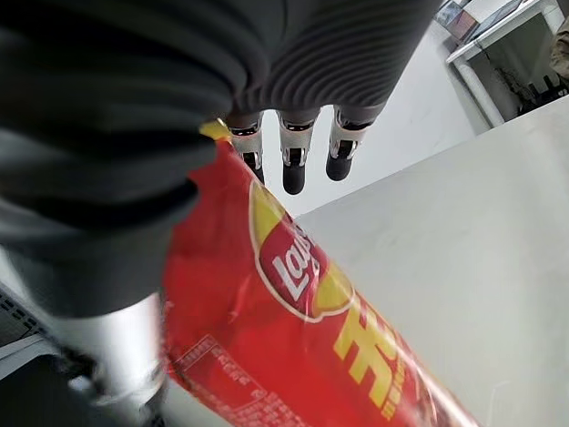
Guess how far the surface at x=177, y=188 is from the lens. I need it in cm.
approximately 6.0 cm

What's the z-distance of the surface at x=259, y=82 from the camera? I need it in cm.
approximately 7.2 cm

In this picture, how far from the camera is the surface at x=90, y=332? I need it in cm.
approximately 5.8 cm

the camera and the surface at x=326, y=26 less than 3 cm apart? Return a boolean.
false

